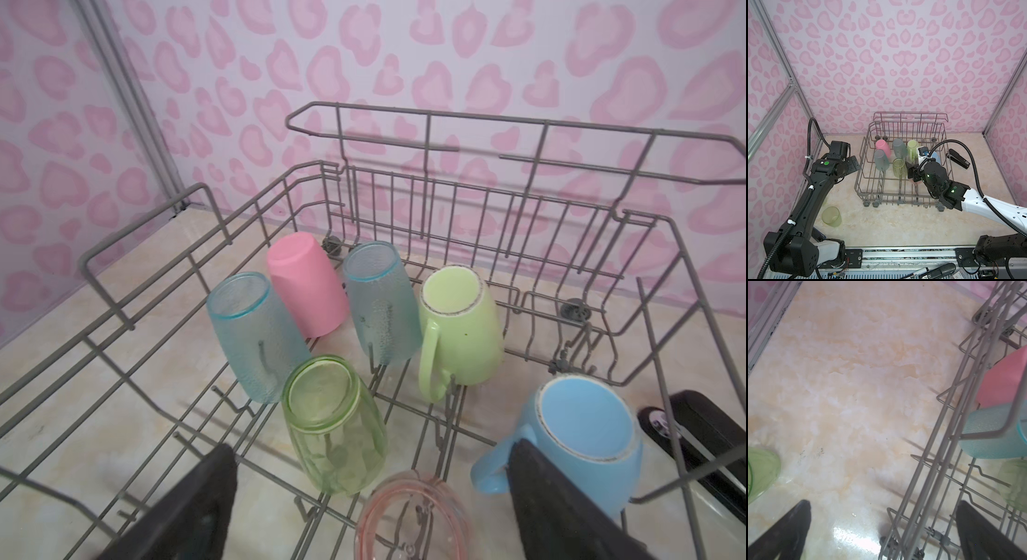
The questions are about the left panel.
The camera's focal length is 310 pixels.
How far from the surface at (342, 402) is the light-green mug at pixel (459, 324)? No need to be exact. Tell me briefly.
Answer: About 116 millimeters, straight-line.
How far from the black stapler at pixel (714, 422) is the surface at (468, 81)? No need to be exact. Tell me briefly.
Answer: About 434 millimeters, straight-line.
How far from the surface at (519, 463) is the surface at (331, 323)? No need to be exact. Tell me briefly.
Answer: About 305 millimeters, straight-line.
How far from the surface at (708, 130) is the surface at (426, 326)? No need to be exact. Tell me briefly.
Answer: About 404 millimeters, straight-line.
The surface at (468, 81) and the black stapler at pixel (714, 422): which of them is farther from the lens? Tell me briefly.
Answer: Farther: the surface at (468, 81)
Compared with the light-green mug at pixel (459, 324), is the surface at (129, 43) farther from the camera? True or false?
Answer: true
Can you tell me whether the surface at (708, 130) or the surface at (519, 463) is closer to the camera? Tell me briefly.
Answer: The surface at (519, 463) sits closer.
